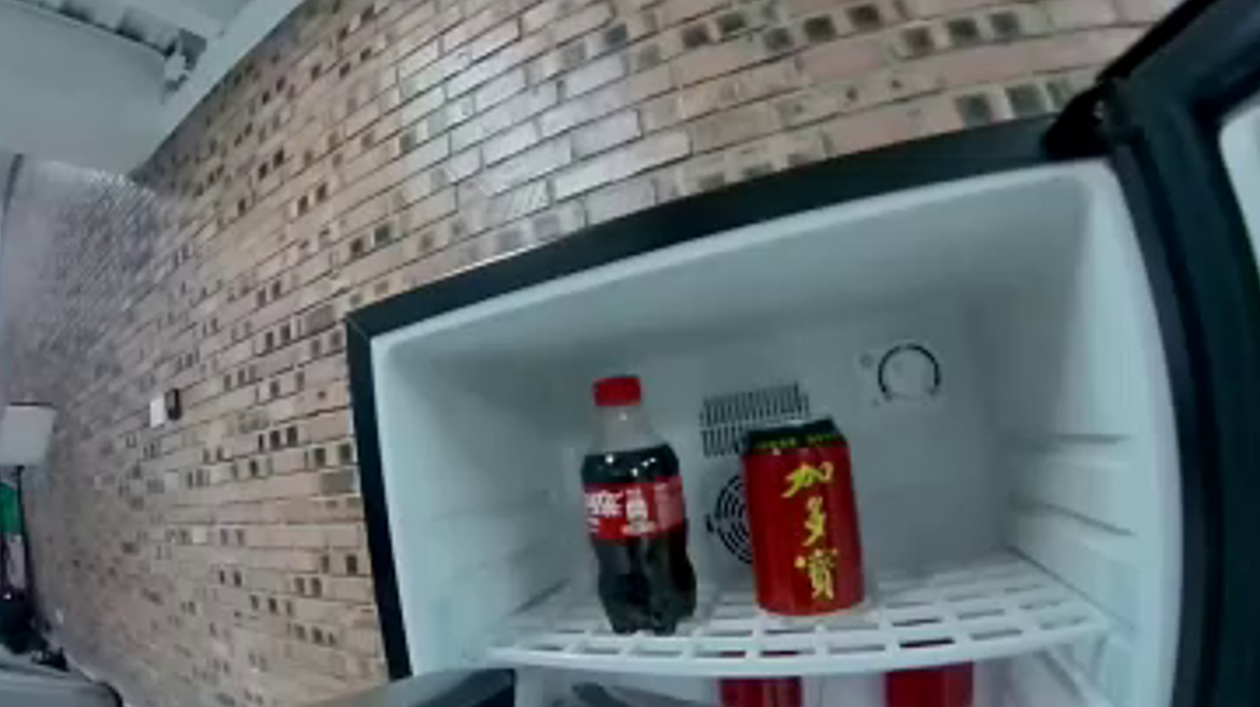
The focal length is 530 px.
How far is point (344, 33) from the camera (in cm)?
108.0
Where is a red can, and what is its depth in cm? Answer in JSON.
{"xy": [799, 519], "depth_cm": 27.5}
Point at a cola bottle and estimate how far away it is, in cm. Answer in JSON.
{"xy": [635, 505], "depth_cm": 30.1}
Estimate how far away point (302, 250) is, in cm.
114.1
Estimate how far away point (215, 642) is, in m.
1.43
